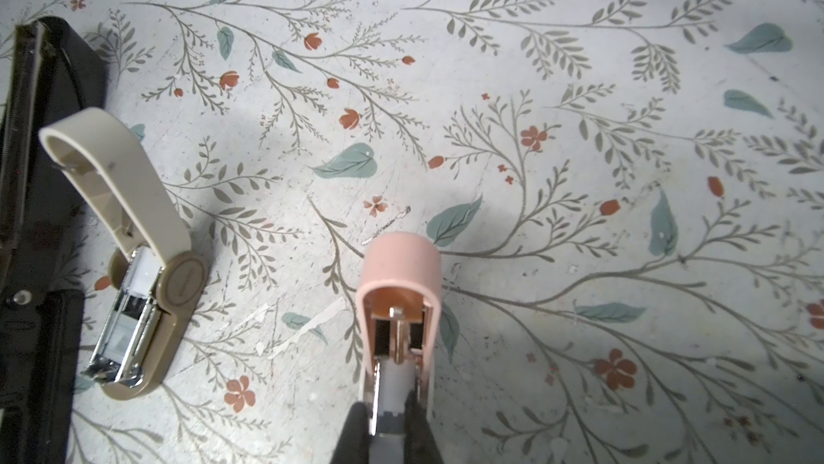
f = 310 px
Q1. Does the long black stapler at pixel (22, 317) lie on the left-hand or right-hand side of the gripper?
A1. left

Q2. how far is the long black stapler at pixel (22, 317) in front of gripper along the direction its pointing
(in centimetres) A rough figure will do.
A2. 4 cm

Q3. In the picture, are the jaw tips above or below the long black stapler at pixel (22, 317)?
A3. below

